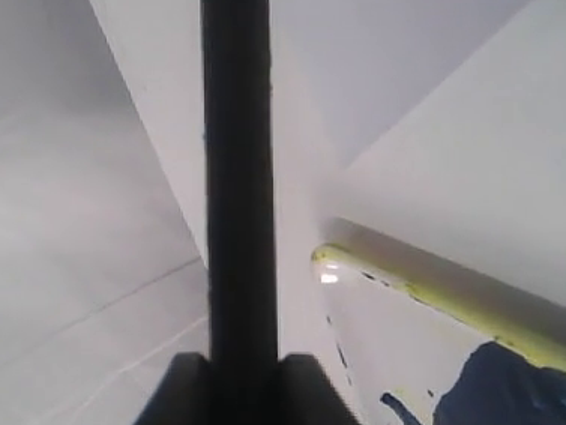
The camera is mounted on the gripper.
As for the tray @ (478, 302) and the spot at (401, 335), the farther away is the spot at (401, 335).
As for the brush @ (237, 107) and the spot at (114, 9), the farther away is the spot at (114, 9).
As for the spot at (337, 134) and the spot at (72, 250), the farther away is the spot at (72, 250).
As for the spot at (182, 307) and the spot at (349, 214), the farther away is the spot at (182, 307).
Seen from the camera, the spot at (433, 156) lies at a depth of 22.4 centimetres.
Measured in 3D, the distance from the tray @ (478, 302) to the brush @ (237, 107) is 15.1 centimetres.
